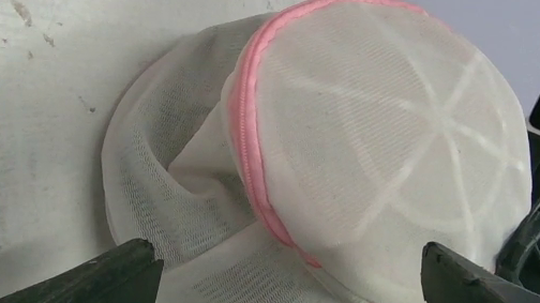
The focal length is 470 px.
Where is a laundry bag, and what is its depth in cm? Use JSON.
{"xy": [316, 147], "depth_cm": 16.6}
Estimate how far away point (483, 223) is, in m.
0.198
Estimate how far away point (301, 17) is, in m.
0.185
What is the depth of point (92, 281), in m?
0.104
